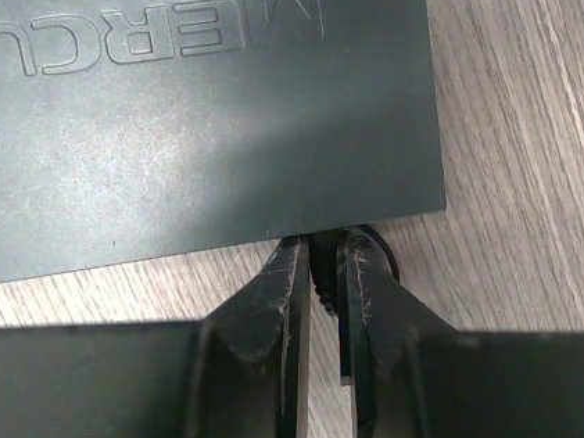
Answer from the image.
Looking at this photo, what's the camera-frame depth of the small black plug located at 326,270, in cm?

14 centimeters

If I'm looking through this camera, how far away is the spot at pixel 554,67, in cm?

15 centimeters

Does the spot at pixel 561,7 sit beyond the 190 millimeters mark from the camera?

no

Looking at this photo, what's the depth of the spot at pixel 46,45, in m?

0.12 meters

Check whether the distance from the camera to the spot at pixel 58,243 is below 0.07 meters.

no

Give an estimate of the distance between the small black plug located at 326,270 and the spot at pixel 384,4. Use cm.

7 centimeters

